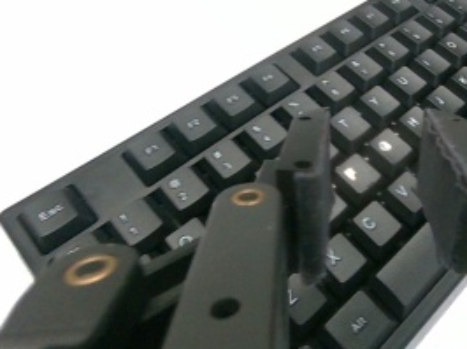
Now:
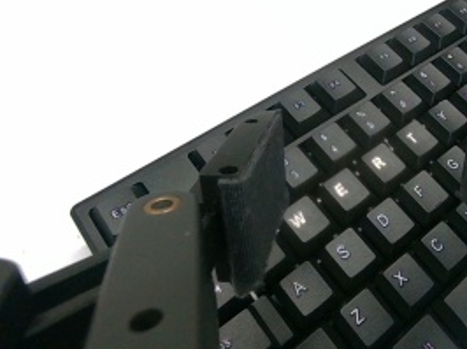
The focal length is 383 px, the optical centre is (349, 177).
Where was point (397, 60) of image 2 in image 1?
[330, 52]
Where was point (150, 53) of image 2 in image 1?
[87, 61]
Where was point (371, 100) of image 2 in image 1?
[305, 92]
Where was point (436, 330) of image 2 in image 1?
[369, 304]
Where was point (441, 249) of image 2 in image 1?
[374, 227]
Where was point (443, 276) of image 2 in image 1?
[375, 252]
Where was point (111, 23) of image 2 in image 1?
[47, 34]
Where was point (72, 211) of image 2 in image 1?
[1, 216]
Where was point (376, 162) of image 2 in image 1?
hidden
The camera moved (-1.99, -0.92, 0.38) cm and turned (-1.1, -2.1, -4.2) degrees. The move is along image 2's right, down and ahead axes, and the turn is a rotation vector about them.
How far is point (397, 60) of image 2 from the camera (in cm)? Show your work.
In image 1: (330, 52)
Lens distortion: small
Corrected for the turn = (330, 52) rotated by (1.1, 2.1, 4.2) degrees = (353, 43)
Disparity in x = 353 - 397 = -44 px
Pixels from centre = 353 - 349 = 4 px
Depth = (focal length * move right - pixels from centre * move ahead) / disparity = (383 * (-1.99) - 4 * 0.38) / (-44) = (-762.17 - 1.52) / (-44) = -763.69 / (-44) = 17.4 cm
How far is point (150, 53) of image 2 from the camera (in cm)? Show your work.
In image 1: (87, 61)
Lens distortion: small
Corrected for the turn = (87, 61) rotated by (1.1, 2.1, 4.2) degrees = (115, 38)
Disparity in x = 115 - 150 = -35 px
Pixels from centre = 115 - 349 = -234 px
Depth = (focal length * move right - pixels from centre * move ahead) / disparity = (383 * (-1.99) - (-234) * 0.38) / (-35) = (-762.17 - (-88.92)) / (-35) = -673.25 / (-35) = 19.2 cm
